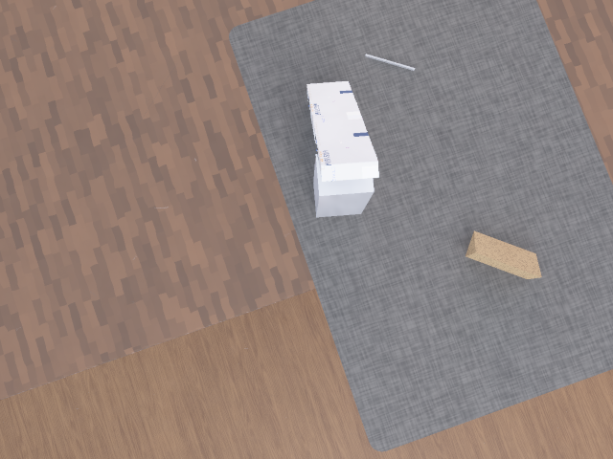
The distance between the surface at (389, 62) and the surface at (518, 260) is 11.1in.
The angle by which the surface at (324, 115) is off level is 53°.
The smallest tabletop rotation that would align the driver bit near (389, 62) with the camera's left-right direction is 17°.
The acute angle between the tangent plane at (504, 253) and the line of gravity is 35°.
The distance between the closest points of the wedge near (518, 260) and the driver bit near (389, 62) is 8.2in.
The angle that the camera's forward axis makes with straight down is 7°.
